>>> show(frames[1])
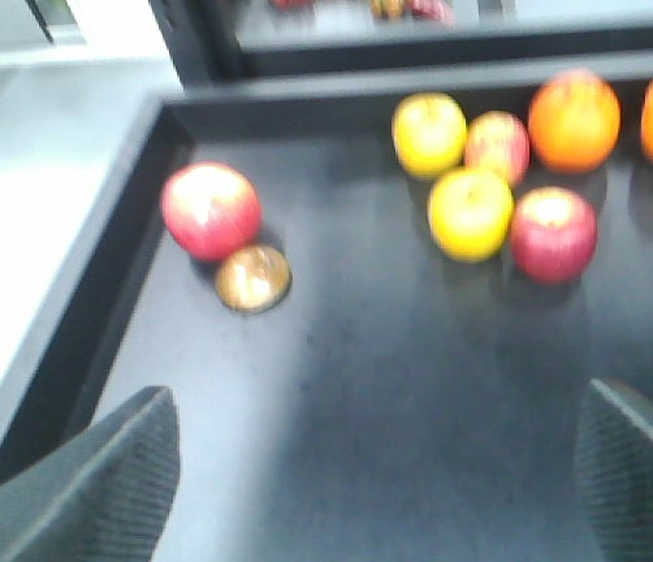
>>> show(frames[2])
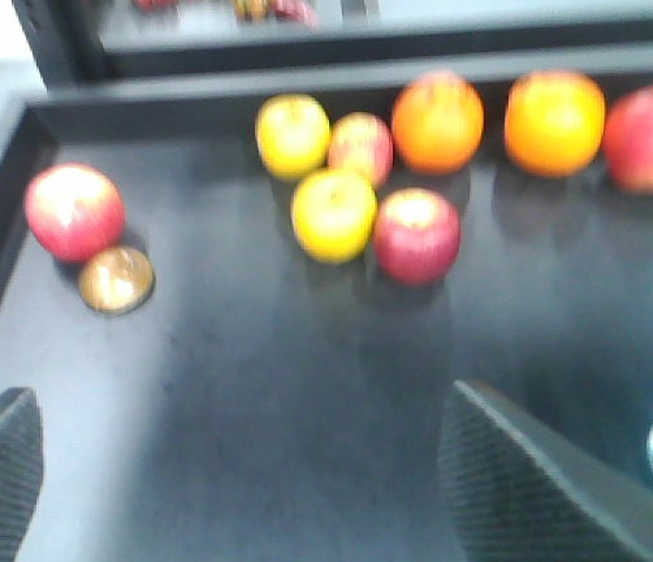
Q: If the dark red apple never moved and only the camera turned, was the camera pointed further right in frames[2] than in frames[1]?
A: Yes
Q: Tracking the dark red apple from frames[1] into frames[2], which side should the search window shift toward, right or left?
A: Left
